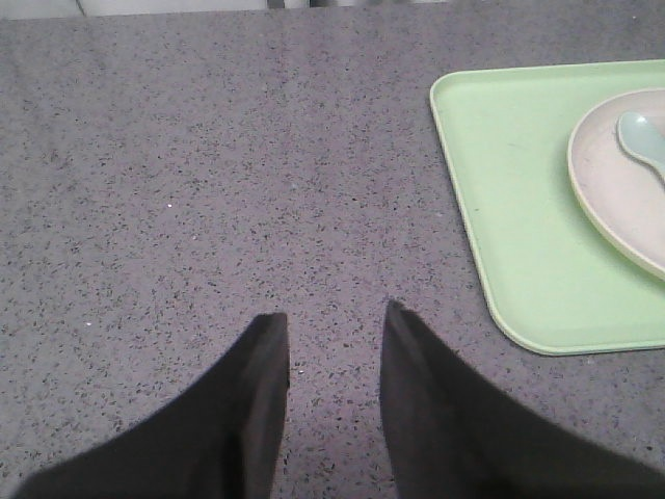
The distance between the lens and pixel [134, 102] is 45.7 cm.
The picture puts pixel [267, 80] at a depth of 47.3 cm.
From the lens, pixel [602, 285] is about 33.2 cm away.
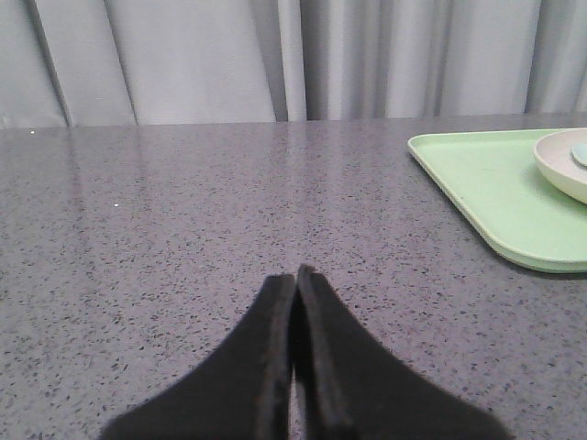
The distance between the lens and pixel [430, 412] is 6.1 cm.
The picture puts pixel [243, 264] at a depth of 28.9 cm.
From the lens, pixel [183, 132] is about 58.9 cm away.
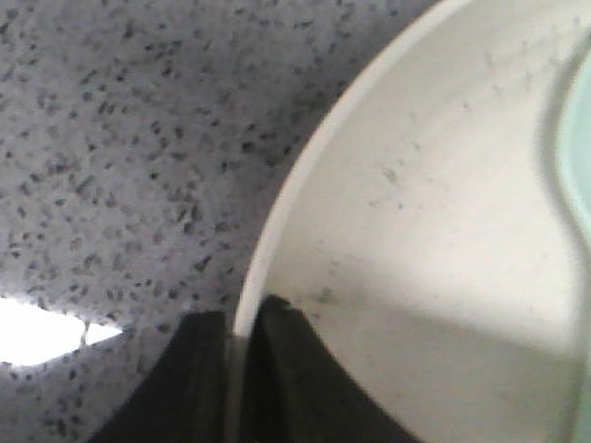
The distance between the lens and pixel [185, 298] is 13.9 cm.
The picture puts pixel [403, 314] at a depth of 14.4 cm.
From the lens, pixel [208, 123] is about 14.0 cm away.
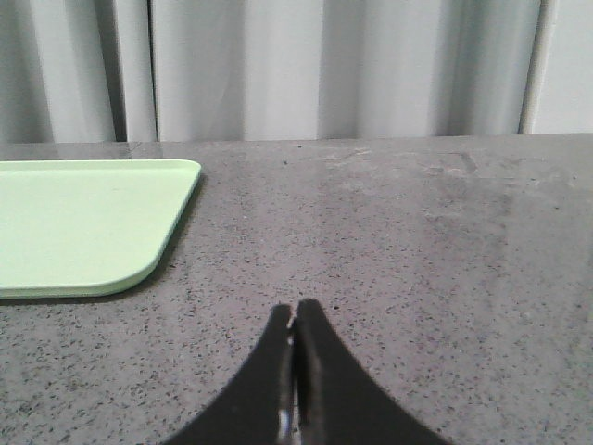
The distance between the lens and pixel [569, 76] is 63.1 cm.
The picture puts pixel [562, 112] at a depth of 65.3 cm.
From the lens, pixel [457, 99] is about 65.5 cm away.
